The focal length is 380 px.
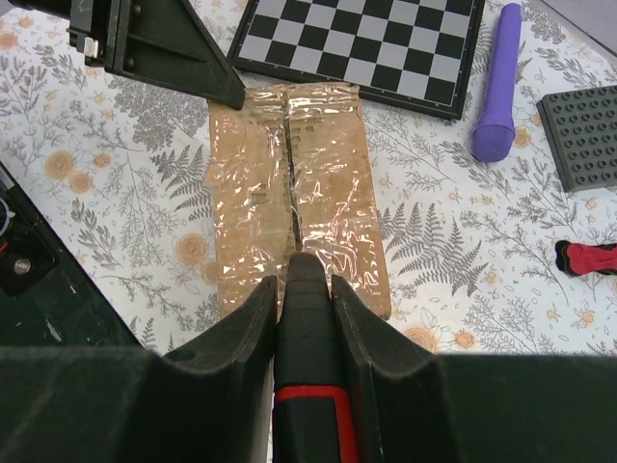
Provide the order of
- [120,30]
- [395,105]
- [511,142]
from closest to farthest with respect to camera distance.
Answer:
1. [120,30]
2. [511,142]
3. [395,105]

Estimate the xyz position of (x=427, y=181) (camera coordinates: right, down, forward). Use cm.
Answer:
(15.0, -6.8, 47.8)

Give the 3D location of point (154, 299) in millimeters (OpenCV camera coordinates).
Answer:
(-184, 76, 450)

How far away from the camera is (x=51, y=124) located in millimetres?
507

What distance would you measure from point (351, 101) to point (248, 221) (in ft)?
0.356

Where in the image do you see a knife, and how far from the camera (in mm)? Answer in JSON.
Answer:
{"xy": [309, 416], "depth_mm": 92}

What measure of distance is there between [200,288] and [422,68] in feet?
1.310

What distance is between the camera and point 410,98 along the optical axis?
0.482 m

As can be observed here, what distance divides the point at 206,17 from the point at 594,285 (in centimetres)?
62.1

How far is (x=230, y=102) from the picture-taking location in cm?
26.0

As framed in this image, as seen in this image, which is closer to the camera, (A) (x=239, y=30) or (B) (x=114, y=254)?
(B) (x=114, y=254)

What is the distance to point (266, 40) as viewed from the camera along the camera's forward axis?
0.507m

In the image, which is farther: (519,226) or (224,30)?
(224,30)

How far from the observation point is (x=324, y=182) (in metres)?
0.248

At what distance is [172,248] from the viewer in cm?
46.4

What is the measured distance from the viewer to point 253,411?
8.0 cm

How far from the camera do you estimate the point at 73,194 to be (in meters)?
0.483

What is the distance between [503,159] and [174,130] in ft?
1.415
